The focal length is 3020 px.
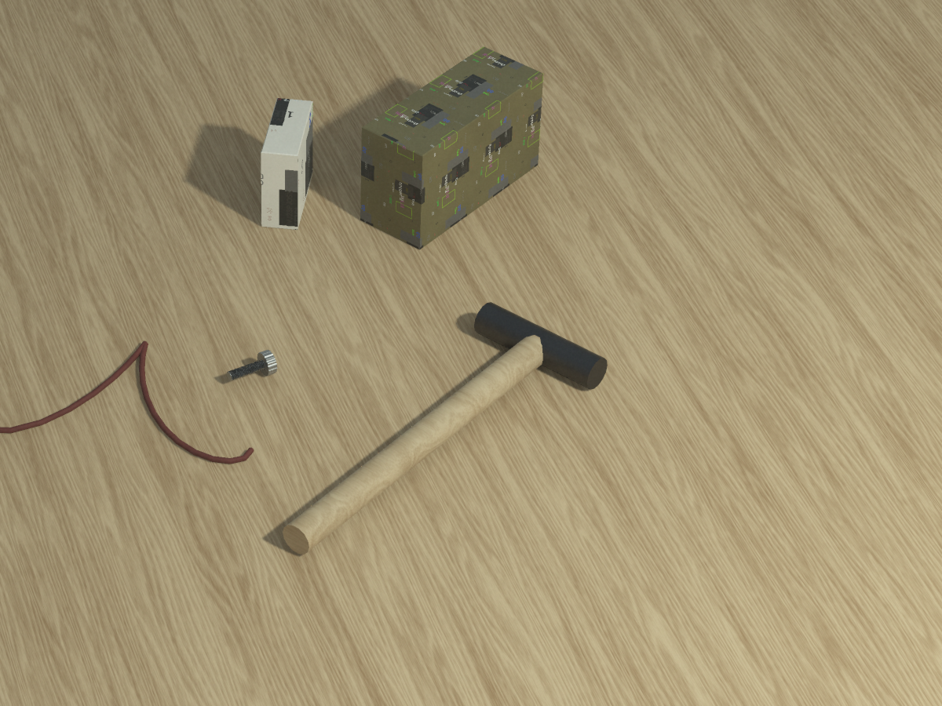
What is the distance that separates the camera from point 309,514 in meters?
2.17

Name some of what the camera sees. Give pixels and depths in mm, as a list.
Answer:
- box [286,164]: 2447 mm

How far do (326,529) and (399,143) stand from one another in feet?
1.28

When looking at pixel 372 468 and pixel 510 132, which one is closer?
pixel 372 468

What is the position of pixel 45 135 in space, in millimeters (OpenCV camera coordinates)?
(-365, -187, 2583)

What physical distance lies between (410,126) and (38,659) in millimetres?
591

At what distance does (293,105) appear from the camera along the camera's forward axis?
2.50m

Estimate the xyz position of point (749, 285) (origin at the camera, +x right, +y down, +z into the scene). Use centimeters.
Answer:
(22.6, -5.5, 245.0)

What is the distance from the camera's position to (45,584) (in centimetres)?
214.3

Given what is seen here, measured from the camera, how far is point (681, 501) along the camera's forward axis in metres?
2.24

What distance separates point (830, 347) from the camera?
7.839ft

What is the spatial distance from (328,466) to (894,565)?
0.42m

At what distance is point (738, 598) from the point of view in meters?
2.16

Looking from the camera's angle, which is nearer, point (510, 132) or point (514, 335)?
point (514, 335)

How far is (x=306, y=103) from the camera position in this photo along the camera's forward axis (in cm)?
250.0

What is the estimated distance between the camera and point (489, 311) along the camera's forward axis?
2368 millimetres

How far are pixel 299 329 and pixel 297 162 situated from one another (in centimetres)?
15.0
